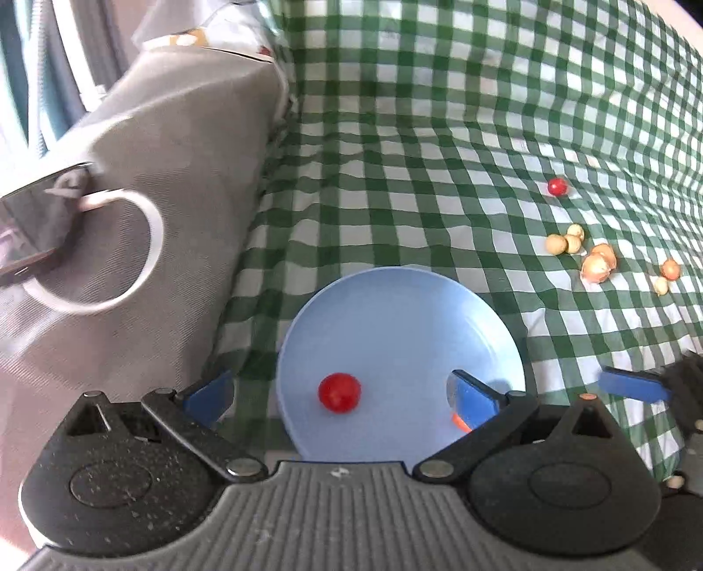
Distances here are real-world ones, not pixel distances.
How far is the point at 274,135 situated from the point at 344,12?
0.240m

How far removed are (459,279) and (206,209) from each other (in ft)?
0.803

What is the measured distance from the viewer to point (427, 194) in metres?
0.388

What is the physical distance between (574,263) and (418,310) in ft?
0.793

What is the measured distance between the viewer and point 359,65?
42.9 centimetres

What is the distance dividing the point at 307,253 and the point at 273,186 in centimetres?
11.9

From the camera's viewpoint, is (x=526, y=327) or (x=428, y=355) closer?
(x=428, y=355)

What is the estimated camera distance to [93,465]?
0.154ft

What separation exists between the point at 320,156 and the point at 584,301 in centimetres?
38.8

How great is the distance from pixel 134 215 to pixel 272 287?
155 millimetres

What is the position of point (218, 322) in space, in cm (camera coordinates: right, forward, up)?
(-10.3, 25.6, -2.4)

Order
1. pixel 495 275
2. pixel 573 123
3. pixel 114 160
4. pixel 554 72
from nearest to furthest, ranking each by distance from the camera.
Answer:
pixel 114 160 < pixel 495 275 < pixel 554 72 < pixel 573 123

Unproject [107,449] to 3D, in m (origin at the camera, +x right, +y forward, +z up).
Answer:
(-0.054, 0.054, -0.036)

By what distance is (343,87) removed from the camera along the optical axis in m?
0.455

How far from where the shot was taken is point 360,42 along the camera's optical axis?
0.402 metres

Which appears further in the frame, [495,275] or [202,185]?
[495,275]

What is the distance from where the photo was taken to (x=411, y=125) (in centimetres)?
47.8

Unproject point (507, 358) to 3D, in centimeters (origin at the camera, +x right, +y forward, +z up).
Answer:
(14.0, 24.9, -5.5)

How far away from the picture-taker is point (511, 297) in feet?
1.008

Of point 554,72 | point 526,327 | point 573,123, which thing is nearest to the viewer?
point 526,327

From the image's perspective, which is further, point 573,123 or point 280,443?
point 573,123

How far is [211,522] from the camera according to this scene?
4.2 centimetres

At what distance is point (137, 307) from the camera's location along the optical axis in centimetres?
15.1
